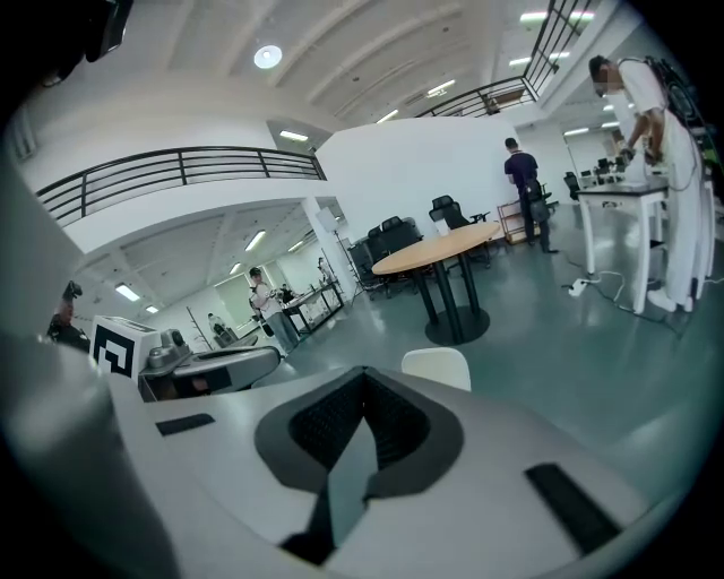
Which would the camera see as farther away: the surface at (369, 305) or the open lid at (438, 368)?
The surface at (369, 305) is deeper.
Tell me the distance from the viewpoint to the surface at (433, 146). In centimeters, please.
Close to 238 centimeters.
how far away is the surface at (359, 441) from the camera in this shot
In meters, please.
Looks like 0.80 meters.
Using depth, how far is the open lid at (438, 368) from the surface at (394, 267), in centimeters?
I'd say 62 centimeters.
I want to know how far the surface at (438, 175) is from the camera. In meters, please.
Looks like 2.56 meters.
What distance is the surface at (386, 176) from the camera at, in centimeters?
Roughly 299 centimeters from the viewpoint.
